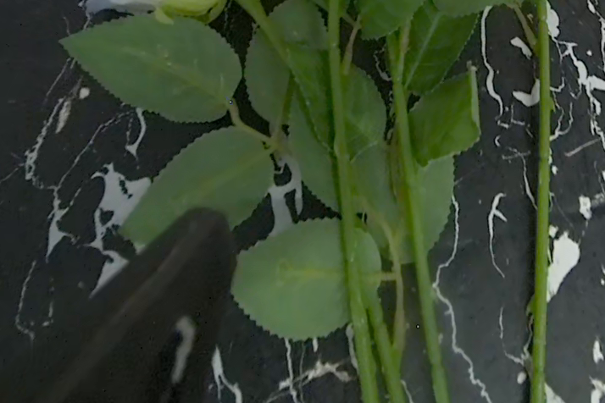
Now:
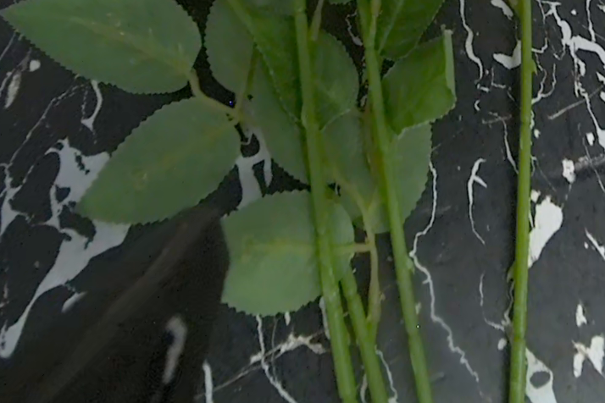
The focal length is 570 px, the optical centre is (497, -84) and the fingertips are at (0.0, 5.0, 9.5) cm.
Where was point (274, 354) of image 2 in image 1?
[302, 380]
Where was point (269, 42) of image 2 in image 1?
[305, 75]
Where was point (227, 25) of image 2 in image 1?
[265, 58]
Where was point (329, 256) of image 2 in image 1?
[357, 283]
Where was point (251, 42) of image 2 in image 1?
[288, 74]
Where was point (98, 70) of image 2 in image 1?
[144, 98]
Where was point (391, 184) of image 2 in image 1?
[416, 215]
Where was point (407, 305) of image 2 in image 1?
[430, 335]
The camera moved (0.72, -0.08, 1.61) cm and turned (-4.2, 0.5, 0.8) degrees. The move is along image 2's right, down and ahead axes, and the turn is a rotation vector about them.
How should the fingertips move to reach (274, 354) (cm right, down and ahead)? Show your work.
In image 1: (302, 380)
Lens distortion: small
With the camera's turn undone = (302, 380) rotated by (4.2, -0.5, -0.8) degrees = (313, 318)
Shift in x = 313 − 274 = 39 px
Pixels from centre = 313 − 497 = -184 px
Depth = (focal length × move right − pixels from centre × move ahead) / shift = (570 × 0.72 − (-184) × 1.61) / 39 = (410.4 − (-296.24)) / 39 = 706.64 / 39 = 18.1 cm
Right of the camera ≈ -7.0 cm
Down from the camera ≈ 13.1 cm
Offset = (right, down, depth) − fingertips = (-7.0, 13.1, 18.1) − (0.0, 5.0, 9.5) = (-7.0, 8.1, 8.6) cm
Would closing now pinch that exact spot? no
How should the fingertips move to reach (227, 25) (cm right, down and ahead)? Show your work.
In image 1: (265, 58)
Lens distortion: small
With the camera's turn undone = (265, 58) rotated by (4.2, -0.5, -0.8) degrees = (265, 18)
Shift in x = 265 − 227 = 38 px
Pixels from centre = 265 − 497 = -232 px
Depth = (focal length × move right − pixels from centre × move ahead) / shift = (570 × 0.72 − (-232) × 1.61) / 38 = (410.4 − (-373.52)) / 38 = 783.92 / 38 = 20.6 cm
Right of the camera ≈ -9.7 cm
Down from the camera ≈ 3.7 cm
Offset = (right, down, depth) − fingertips = (-9.7, 3.7, 20.6) − (0.0, 5.0, 9.5) = (-9.7, -1.3, 11.1) cm
Would closing now pinch that exact spot? no
